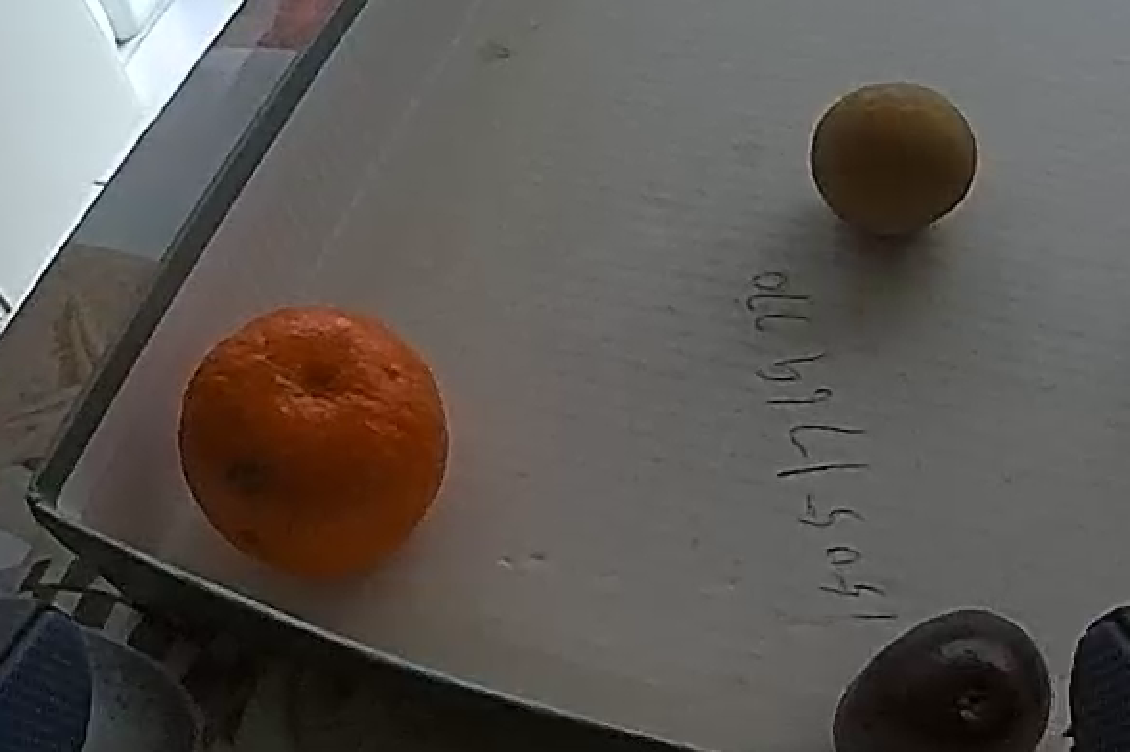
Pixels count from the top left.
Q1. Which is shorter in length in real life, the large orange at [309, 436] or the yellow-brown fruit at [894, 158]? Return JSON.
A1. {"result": "yellow-brown fruit"}

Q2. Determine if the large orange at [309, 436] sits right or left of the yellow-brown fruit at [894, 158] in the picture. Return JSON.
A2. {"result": "left"}

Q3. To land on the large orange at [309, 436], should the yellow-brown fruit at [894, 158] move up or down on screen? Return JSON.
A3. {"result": "down"}

